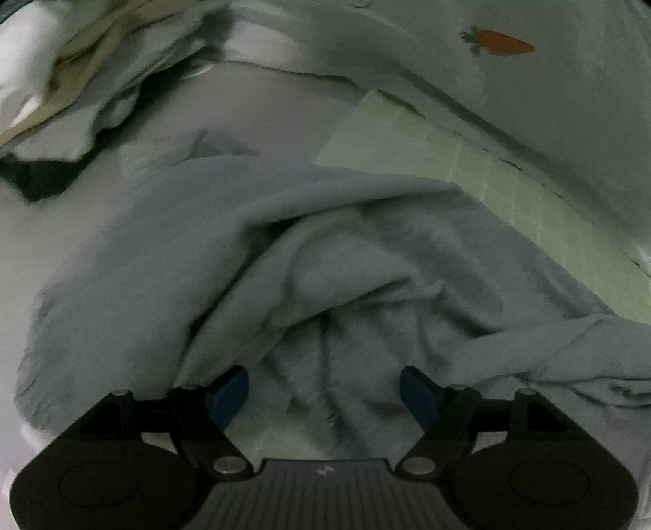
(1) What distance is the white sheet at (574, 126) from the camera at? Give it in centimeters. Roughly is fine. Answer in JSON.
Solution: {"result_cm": 24}
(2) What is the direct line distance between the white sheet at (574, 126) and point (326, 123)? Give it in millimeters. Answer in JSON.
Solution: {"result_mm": 269}
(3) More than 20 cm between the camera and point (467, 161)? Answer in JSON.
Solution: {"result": true}
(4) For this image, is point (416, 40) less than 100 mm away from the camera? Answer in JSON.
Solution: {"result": false}
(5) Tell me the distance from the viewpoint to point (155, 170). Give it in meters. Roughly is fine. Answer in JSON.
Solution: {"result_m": 0.22}
